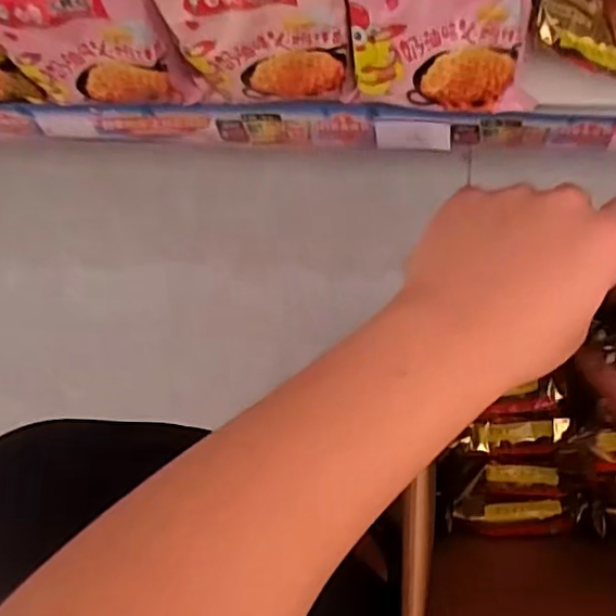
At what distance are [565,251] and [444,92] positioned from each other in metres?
0.34

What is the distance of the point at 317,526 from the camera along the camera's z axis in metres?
0.24

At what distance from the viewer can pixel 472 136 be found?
64.5 centimetres

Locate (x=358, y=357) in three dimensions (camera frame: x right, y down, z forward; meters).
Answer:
(0.021, 0.021, 0.265)

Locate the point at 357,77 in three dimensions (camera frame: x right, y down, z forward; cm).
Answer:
(4.8, -18.9, 60.2)

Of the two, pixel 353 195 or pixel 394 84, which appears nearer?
pixel 394 84

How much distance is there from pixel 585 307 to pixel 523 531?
35.4cm

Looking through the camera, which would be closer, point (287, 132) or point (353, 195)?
point (287, 132)

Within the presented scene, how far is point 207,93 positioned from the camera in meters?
0.65

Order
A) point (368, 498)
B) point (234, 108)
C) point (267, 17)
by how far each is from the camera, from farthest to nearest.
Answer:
point (234, 108) → point (267, 17) → point (368, 498)

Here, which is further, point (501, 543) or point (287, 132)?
point (287, 132)

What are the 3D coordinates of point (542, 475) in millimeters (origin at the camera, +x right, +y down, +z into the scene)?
(215, 153, 568)

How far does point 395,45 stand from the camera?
1.869 ft

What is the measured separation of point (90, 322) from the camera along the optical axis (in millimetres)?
828

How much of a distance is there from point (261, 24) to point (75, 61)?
162 mm

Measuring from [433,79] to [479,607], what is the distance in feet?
1.40

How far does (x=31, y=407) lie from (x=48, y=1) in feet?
1.48

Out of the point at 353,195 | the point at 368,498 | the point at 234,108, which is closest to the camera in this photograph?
the point at 368,498

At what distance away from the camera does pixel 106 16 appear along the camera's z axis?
56.6 centimetres

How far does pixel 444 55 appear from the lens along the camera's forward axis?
1.872 ft

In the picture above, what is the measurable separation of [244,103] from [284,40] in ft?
0.31

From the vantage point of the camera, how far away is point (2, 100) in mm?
688

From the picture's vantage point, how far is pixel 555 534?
1.870ft
